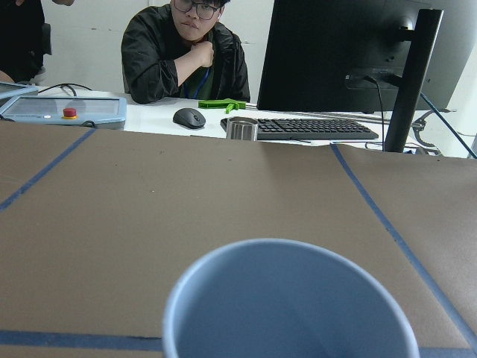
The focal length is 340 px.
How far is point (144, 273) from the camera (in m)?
0.277
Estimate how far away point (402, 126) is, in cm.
66.4
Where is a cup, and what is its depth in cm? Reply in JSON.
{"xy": [242, 128], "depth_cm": 60.8}
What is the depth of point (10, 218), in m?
0.325
